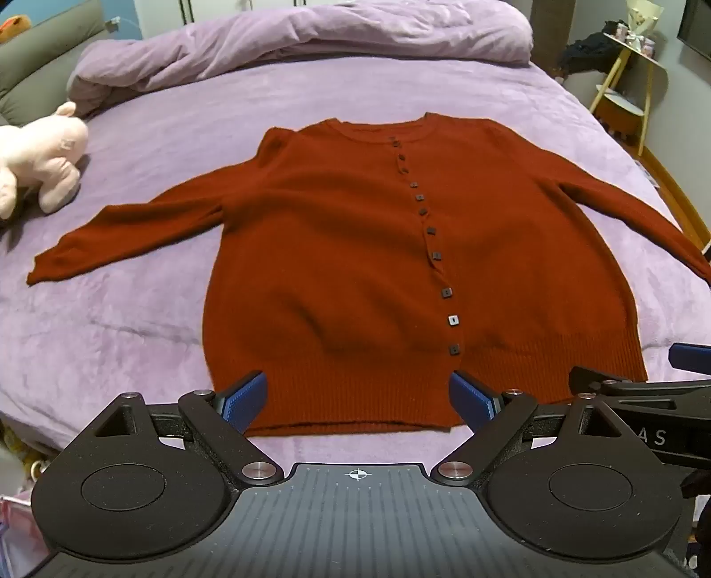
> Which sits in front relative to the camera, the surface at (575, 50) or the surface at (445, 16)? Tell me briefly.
Pretty sure it's the surface at (445, 16).
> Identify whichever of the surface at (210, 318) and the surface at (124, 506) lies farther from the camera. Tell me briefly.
That would be the surface at (210, 318).
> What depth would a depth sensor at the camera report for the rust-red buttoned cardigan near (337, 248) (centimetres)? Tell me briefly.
It's 34.6 cm away.
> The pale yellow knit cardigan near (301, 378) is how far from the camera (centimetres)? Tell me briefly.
No pale yellow knit cardigan in view, so I can't say.
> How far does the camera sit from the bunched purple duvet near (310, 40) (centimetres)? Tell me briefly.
75.0 cm, roughly.
